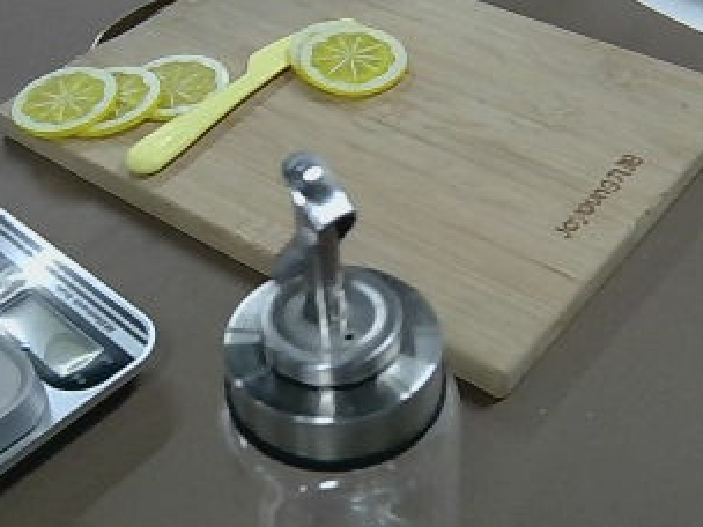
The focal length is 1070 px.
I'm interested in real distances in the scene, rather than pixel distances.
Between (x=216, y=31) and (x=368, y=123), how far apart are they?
5.21 inches

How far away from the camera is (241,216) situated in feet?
1.662

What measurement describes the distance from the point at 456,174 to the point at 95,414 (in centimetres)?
20.4

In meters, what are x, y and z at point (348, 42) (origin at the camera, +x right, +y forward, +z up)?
(-0.002, 0.593, 0.122)

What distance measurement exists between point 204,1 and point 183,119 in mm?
134

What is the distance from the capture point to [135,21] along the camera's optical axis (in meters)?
0.665

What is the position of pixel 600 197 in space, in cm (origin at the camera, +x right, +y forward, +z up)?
(11.6, 50.0, 3.1)

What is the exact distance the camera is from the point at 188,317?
48.4 centimetres

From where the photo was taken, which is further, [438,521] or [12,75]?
[12,75]

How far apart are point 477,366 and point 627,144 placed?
0.161 meters

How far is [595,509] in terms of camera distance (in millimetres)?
398

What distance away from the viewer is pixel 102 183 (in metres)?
0.549

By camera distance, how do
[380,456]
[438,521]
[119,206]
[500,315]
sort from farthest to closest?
[119,206], [500,315], [438,521], [380,456]

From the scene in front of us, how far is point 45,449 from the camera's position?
433 millimetres

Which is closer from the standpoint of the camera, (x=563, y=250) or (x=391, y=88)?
(x=563, y=250)

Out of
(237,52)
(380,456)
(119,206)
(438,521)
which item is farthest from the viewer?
(237,52)

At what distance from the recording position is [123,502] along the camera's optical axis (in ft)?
1.353

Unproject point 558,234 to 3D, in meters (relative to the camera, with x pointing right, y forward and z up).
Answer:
(0.093, 0.483, 0.013)

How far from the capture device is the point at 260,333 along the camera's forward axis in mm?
244

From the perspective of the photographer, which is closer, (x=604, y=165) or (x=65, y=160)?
(x=604, y=165)

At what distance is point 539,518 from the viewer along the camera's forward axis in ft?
1.299

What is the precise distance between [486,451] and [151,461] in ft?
0.439

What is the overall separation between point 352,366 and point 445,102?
0.350 meters
